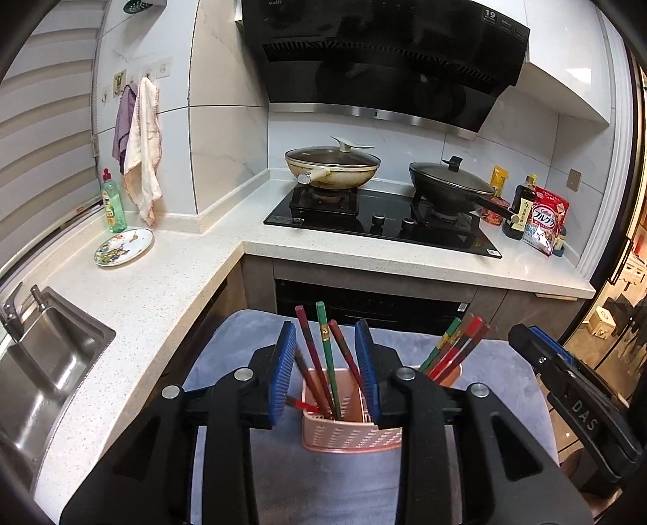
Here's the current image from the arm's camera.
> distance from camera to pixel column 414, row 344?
roughly 45.5 cm
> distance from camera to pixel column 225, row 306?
roughly 58.0 cm
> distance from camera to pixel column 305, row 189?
roughly 88.9 cm
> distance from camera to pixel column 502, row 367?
roughly 39.3 cm
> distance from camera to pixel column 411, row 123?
roughly 85.7 cm
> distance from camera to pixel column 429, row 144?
roughly 93.8 cm
